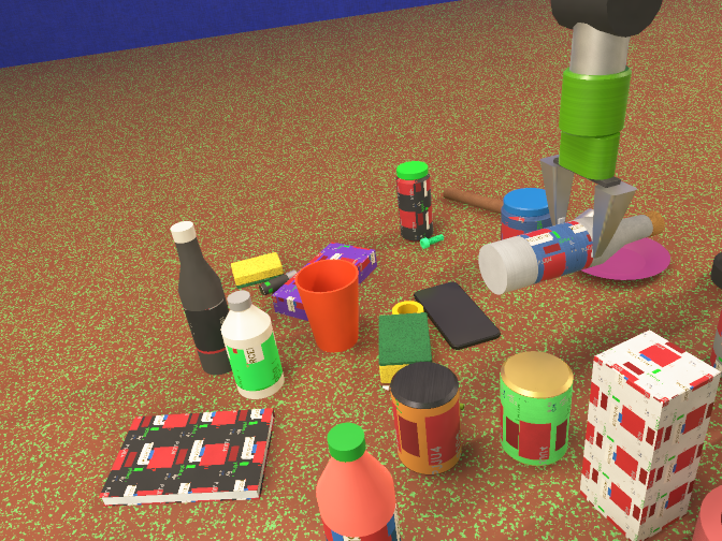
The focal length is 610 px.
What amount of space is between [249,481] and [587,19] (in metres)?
0.599

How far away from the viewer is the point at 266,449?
74.9 cm

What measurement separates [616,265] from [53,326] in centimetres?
95.9

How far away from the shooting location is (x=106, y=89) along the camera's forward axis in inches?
104.52

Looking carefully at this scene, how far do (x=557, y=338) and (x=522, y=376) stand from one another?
0.241 metres

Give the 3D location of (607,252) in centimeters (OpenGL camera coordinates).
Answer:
(28.7, 2.1, -72.7)

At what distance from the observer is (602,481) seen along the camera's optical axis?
0.613 metres

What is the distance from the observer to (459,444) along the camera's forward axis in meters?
0.695

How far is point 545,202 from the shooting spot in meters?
0.969

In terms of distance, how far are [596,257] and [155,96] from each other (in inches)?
84.88

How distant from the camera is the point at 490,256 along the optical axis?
0.709 m

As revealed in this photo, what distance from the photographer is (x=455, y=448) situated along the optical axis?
26.97 inches

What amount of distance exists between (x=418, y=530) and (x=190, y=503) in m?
0.262

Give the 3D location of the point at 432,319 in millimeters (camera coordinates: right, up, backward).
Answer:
(108, -74, -933)

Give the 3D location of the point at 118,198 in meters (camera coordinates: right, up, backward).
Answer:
(-0.619, 0.185, -1.531)

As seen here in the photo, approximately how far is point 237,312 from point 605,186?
0.458 metres

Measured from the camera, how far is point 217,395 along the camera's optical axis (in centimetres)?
84.8

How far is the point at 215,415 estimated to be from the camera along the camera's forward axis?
0.790 meters
